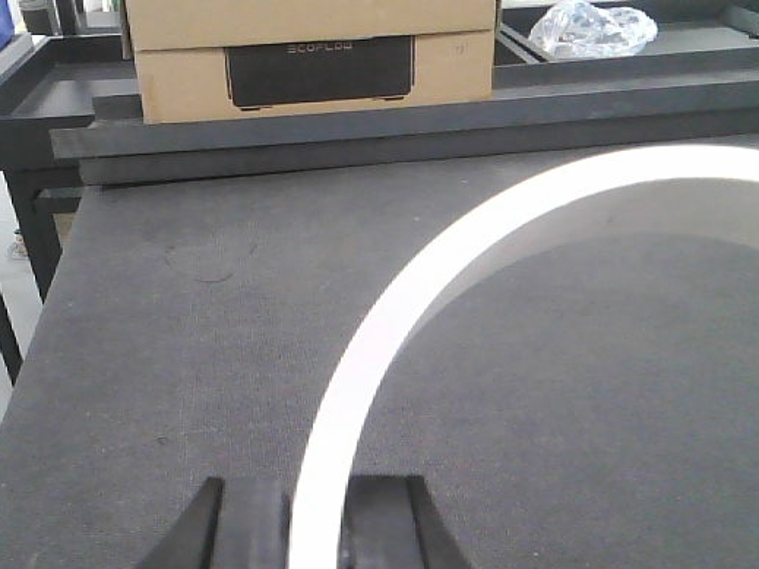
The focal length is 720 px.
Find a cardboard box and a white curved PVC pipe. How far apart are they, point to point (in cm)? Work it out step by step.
Cardboard box: at (429, 69), depth ≈ 92.7 cm
White curved PVC pipe: at (612, 193), depth ≈ 12.3 cm
Gap across the image ≈ 32.0 cm
Depth gap = 92.7 - 12.3 = 80.4 cm
Total distance = sqrt(gap across the image^2 + depth gap^2) = sqrt(32.0^2 + 80.4^2) = 86.5 cm
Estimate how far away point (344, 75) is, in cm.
94.9
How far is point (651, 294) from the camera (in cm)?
66.8
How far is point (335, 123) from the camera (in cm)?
90.7
